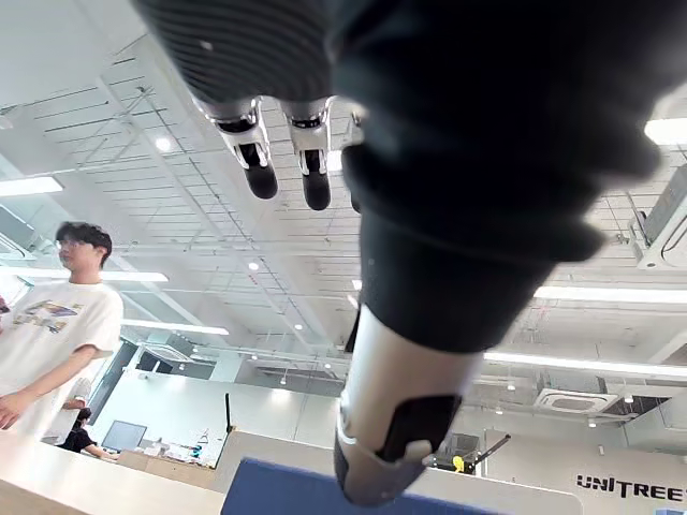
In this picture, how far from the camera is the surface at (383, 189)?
8.2 centimetres
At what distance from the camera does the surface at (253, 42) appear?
9.0 centimetres
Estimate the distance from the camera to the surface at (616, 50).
7.5 centimetres
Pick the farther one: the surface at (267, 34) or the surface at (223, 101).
The surface at (223, 101)
